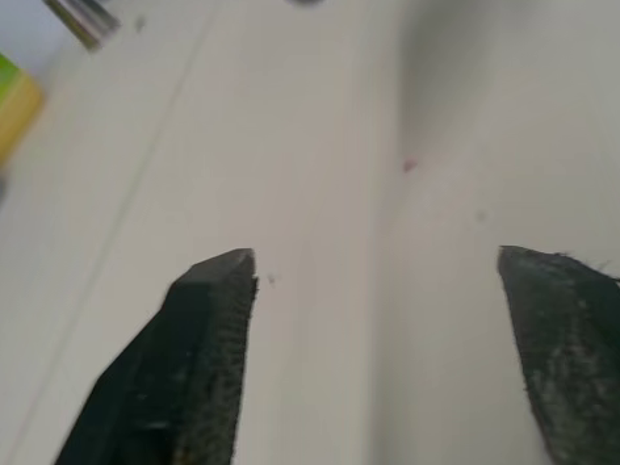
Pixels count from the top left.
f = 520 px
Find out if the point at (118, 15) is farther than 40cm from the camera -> Yes.
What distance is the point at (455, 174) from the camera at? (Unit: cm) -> 21.1cm.
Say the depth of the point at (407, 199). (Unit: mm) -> 218mm.
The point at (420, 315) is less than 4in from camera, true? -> No.
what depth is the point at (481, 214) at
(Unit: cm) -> 19.3cm.
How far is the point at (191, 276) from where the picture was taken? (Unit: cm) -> 8.5cm.
